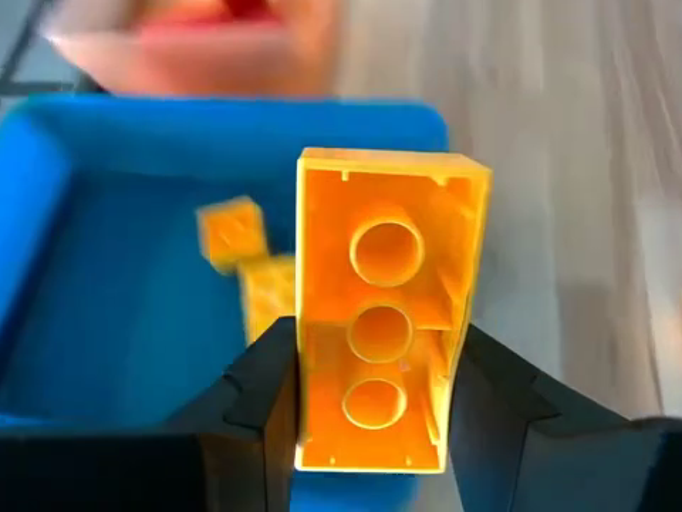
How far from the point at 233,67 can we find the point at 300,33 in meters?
0.051

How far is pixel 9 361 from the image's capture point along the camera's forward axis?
27.0 centimetres

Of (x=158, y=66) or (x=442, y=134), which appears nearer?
(x=442, y=134)

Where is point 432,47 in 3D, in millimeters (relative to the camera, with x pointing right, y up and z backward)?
(64, 146, -325)

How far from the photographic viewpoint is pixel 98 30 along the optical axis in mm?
339

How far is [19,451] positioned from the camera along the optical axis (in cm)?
3.4

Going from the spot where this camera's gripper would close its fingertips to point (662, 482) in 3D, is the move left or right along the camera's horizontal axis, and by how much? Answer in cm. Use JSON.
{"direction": "right", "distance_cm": 2.2}

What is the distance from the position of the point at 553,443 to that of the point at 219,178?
11.04 inches

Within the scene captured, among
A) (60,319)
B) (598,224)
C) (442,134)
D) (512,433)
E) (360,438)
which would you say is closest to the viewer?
(512,433)

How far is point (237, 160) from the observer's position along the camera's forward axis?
287 millimetres

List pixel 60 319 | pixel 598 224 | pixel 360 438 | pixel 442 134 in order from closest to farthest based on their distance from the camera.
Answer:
1. pixel 360 438
2. pixel 442 134
3. pixel 598 224
4. pixel 60 319

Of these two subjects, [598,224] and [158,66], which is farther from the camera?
[158,66]

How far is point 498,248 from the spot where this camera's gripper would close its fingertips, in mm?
171

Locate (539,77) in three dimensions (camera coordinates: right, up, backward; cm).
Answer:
(12.8, 11.5, -30.1)

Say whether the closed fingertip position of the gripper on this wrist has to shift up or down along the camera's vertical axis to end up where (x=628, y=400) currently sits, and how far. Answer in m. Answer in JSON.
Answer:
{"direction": "down", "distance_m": 0.048}

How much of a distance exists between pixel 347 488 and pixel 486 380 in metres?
0.153

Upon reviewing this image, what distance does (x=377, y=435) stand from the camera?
0.304 ft

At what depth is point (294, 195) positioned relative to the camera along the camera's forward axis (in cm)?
29.2

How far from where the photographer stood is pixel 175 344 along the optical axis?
0.860 ft

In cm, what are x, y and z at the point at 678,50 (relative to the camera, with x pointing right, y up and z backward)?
(21.1, 12.9, -29.3)

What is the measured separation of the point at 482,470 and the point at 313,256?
4.5cm

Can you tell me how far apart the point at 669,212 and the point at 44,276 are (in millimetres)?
374

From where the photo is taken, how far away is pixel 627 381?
0.730 ft

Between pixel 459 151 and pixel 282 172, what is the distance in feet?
0.366

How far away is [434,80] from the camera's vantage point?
313 mm

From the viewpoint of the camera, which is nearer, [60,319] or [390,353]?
[390,353]

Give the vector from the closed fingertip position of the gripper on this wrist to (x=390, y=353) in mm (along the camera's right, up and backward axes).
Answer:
(2, 2, 25)
